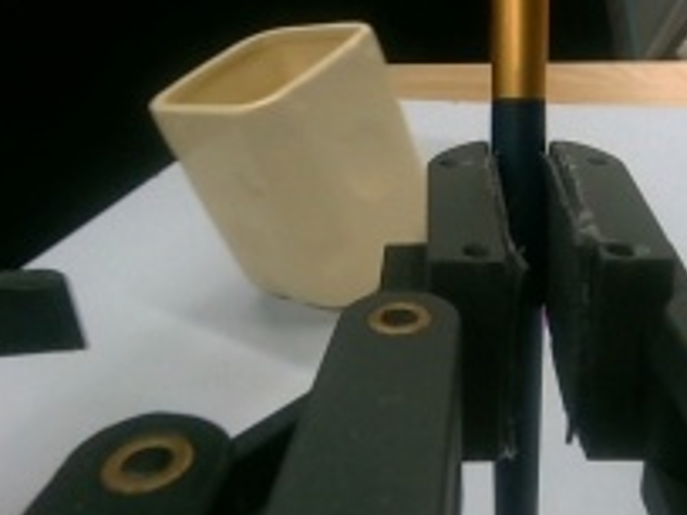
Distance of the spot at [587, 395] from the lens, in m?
Roughly 0.083 m
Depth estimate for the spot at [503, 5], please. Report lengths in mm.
Roughly 97 mm
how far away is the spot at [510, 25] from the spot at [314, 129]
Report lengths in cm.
Roughly 20.6 cm
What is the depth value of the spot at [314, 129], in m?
Roughly 0.299 m
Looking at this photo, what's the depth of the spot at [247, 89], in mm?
Roughly 370 mm
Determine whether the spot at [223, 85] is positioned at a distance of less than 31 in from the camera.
Yes
